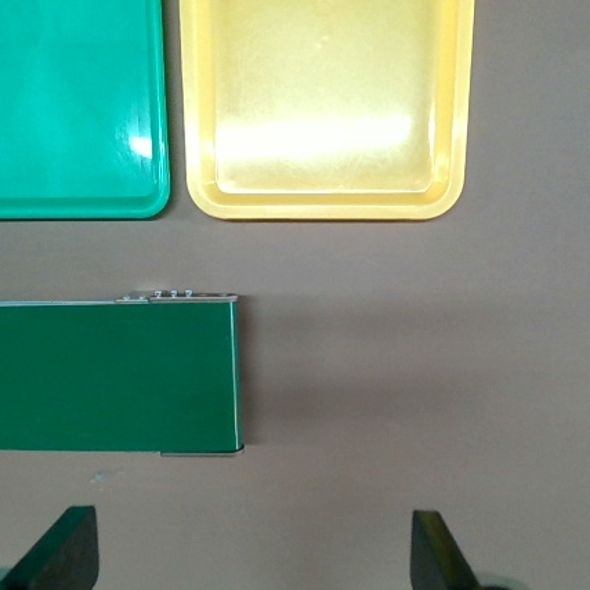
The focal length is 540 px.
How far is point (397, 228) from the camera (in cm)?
54.3
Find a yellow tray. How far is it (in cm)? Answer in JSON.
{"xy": [326, 101], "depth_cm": 52.0}
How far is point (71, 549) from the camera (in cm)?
13.2
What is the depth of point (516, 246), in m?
0.541
